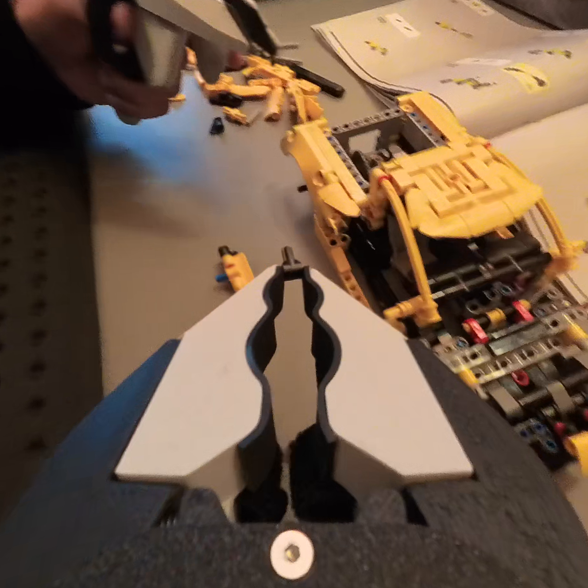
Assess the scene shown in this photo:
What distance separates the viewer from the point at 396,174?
7.57 inches

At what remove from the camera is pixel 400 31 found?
1.319 ft

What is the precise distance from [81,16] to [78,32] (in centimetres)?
1.3

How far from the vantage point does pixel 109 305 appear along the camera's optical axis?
0.240 metres

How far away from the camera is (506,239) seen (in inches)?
7.79

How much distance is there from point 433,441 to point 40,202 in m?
0.307

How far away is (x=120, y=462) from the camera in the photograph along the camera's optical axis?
2.54 inches

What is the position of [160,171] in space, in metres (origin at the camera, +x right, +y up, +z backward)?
(-0.113, 0.103, -0.309)

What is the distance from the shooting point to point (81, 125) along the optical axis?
0.355 metres

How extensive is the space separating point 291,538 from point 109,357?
20.4cm

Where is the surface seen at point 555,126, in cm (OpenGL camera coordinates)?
(19.4, 12.2, -26.6)

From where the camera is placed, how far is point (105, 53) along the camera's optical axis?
0.766ft

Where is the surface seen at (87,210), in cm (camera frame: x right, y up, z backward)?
(-16.1, 6.3, -28.4)

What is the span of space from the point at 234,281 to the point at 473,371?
148 millimetres

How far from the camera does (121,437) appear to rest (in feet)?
0.227

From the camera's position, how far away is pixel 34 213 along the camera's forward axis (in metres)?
0.263

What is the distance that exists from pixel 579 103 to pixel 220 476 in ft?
1.264
